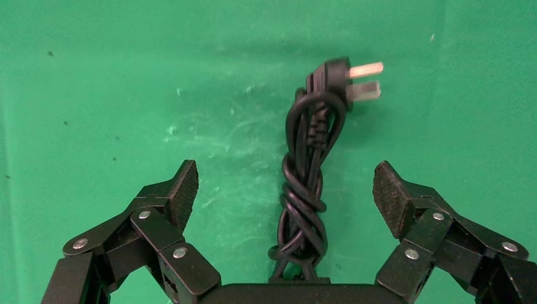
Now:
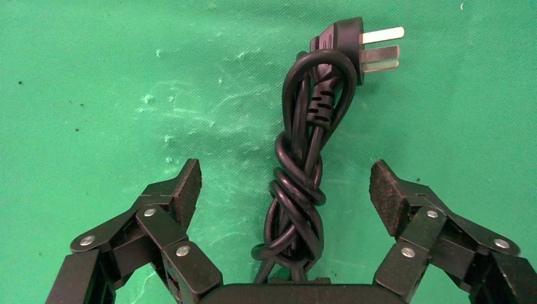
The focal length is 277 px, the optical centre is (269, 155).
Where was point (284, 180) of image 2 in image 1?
[291, 194]
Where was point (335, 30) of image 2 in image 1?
[326, 69]
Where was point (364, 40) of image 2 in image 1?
[350, 75]
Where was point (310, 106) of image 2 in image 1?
[309, 132]
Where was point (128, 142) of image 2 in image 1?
[158, 167]
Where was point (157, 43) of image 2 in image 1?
[178, 83]
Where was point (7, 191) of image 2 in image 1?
[60, 213]
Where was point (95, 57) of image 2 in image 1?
[126, 98]
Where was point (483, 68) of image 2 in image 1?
[455, 87]
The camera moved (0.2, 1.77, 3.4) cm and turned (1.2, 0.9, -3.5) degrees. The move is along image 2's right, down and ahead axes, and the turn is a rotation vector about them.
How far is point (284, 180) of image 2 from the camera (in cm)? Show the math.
Same point in image 1: (291, 194)
Lens distortion: small
Without the rotation = (291, 194) rotated by (-1.2, -0.9, 3.5) degrees = (284, 201)
Shift in y = 201 - 180 = 21 px
Pixels from centre = 201 - 155 = 46 px
Depth = (focal length × move down - pixels from centre × move ahead) / shift = (277 × 1.77 - 46 × 3.4) / 21 = (490.29 - 156.4) / 21 = 333.89 / 21 = 15.9 cm
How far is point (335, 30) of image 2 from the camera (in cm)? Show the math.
Same point in image 1: (326, 69)
Lens distortion: small
Without the rotation = (326, 69) rotated by (-1.2, -0.9, 3.5) degrees = (326, 79)
Shift in y = 79 - 30 = 49 px
Pixels from centre = 79 - 155 = -76 px
Depth = (focal length × move down - pixels from centre × move ahead) / shift = (277 × 1.77 - (-76) × 3.4) / 49 = (490.29 - (-258.4)) / 49 = 748.69 / 49 = 15.3 cm
